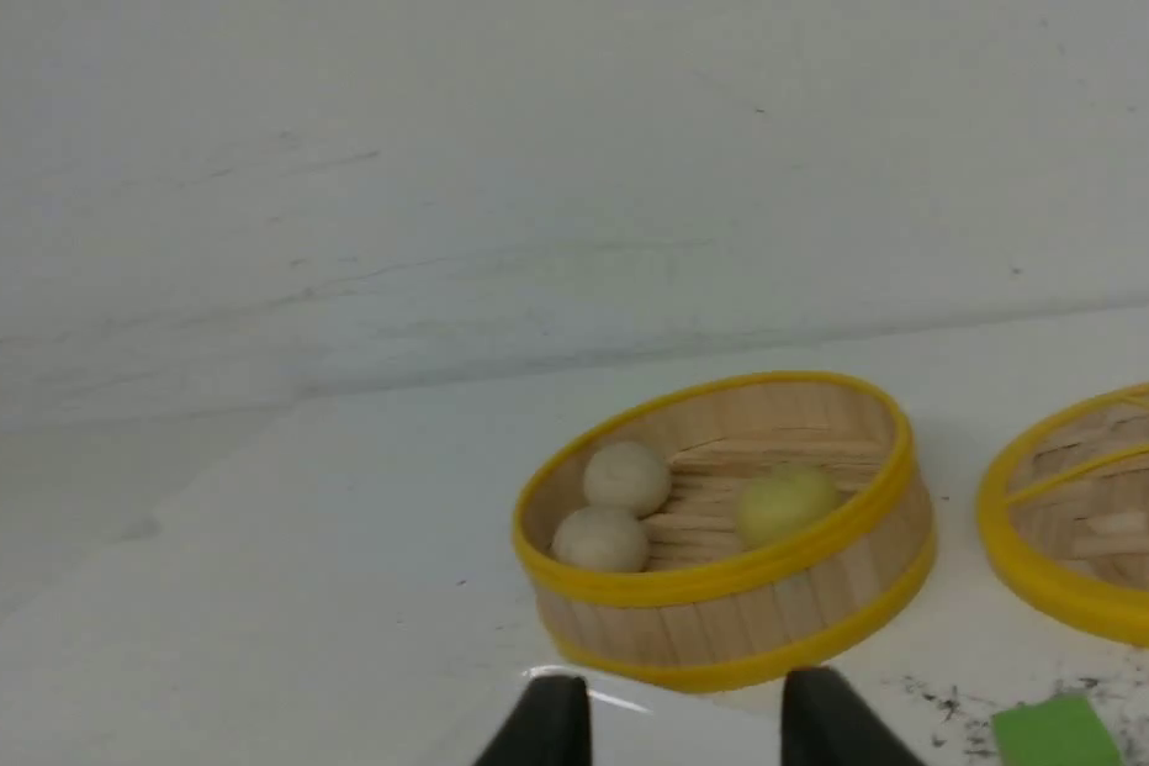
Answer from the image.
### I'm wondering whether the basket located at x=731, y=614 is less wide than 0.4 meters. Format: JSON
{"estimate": true}

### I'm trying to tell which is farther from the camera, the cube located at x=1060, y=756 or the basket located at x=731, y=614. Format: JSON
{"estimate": "basket"}

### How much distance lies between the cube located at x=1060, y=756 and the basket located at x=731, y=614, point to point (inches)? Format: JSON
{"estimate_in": 6.4}

